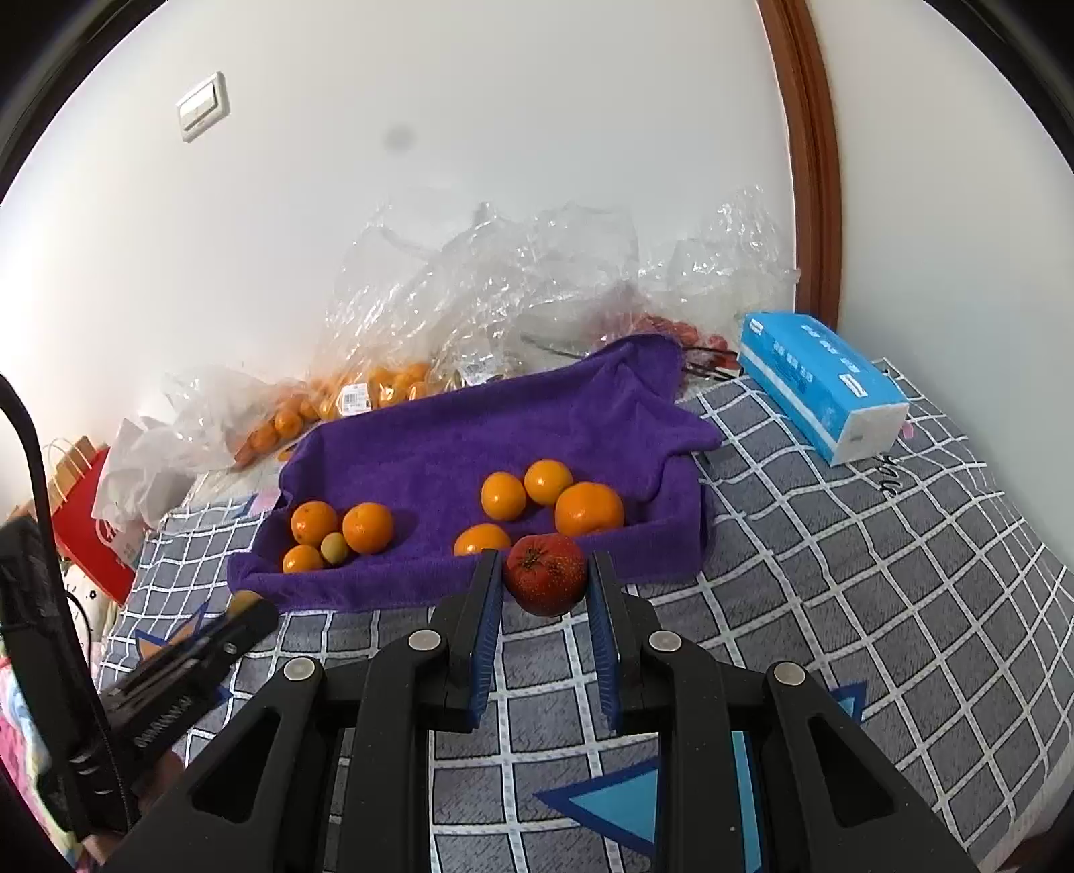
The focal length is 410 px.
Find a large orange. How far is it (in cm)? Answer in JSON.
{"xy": [587, 508], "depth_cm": 24.3}
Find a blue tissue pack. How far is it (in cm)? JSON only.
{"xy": [840, 401], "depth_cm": 23.5}
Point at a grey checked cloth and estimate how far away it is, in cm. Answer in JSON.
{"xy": [893, 553], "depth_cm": 19.2}
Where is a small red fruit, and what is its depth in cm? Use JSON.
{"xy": [546, 565], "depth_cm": 11.0}
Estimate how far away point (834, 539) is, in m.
0.211
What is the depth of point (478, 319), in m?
0.406
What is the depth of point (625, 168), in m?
0.409
